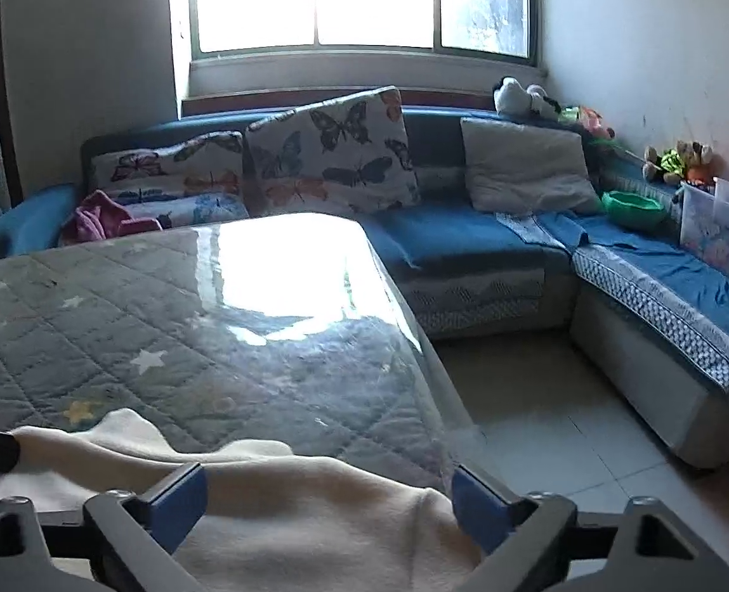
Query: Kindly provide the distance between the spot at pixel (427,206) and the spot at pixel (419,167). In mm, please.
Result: 216 millimetres
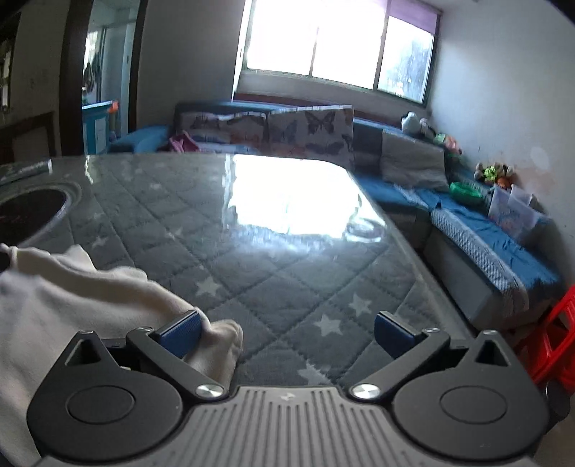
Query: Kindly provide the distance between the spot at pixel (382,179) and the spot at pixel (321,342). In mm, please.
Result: 1831 millimetres
